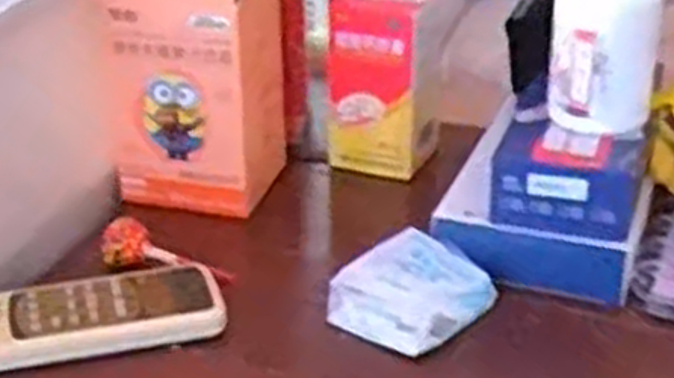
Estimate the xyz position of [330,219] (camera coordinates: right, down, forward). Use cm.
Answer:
(-0.5, 2.1, 74.5)

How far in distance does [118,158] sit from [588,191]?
0.291m

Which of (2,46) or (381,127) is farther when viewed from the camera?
(381,127)

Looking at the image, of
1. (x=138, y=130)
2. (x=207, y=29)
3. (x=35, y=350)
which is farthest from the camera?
(x=138, y=130)

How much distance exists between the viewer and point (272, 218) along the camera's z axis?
710 millimetres

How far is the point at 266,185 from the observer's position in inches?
27.51

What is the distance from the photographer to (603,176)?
0.573 metres

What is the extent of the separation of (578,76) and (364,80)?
6.41 inches

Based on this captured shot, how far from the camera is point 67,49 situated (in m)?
0.606

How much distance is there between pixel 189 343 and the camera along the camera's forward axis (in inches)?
21.65

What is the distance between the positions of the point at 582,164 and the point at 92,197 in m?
0.289

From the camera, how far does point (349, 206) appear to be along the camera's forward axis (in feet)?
2.449

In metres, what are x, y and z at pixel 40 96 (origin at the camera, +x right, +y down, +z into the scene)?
(-0.163, -0.051, 0.597)

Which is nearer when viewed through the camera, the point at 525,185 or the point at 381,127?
the point at 525,185

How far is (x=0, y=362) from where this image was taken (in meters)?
0.523

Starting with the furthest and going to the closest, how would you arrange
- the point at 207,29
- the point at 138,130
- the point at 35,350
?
1. the point at 138,130
2. the point at 207,29
3. the point at 35,350

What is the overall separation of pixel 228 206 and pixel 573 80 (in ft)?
0.710

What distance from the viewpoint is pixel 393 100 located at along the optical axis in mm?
701

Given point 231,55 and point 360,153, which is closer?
point 231,55

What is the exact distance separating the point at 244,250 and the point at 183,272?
0.116 meters

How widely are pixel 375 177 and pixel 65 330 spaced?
26.0 centimetres

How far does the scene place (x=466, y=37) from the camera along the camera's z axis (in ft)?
2.680

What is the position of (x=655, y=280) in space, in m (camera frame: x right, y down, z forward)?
(0.162, 0.047, 0.584)
